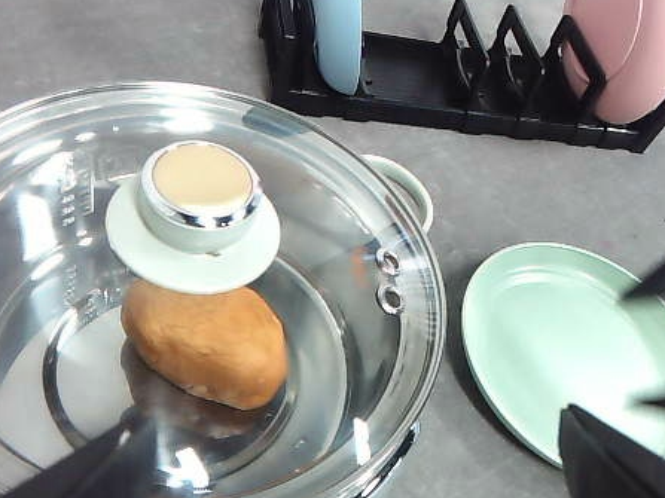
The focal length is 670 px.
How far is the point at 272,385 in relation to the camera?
359mm

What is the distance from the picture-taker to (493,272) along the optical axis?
53.5 cm

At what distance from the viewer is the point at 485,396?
45.8 centimetres

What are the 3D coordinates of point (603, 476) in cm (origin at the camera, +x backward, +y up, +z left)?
(-10.3, -3.5, -4.2)

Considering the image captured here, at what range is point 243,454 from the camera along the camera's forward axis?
38.0 cm

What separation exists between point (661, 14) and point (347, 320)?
0.39 meters

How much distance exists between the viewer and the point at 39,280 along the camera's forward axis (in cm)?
37.6

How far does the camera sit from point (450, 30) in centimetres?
69.9

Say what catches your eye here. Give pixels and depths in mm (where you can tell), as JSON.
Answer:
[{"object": "glass lid", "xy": [34, 220]}, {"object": "green knob", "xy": [197, 198], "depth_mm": 268}, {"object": "pink plate", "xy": [631, 5], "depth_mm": 589}]

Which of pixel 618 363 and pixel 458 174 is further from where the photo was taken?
pixel 458 174

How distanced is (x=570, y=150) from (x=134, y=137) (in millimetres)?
474

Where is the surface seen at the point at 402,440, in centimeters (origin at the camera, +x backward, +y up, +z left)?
(-28.9, -8.3, -3.0)

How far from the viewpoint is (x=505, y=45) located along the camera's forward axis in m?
0.70

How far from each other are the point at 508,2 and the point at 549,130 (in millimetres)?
265

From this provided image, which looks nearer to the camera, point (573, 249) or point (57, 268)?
point (57, 268)

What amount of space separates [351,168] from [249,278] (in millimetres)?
132

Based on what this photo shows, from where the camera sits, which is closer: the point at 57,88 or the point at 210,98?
the point at 210,98

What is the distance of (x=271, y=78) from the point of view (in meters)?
0.63
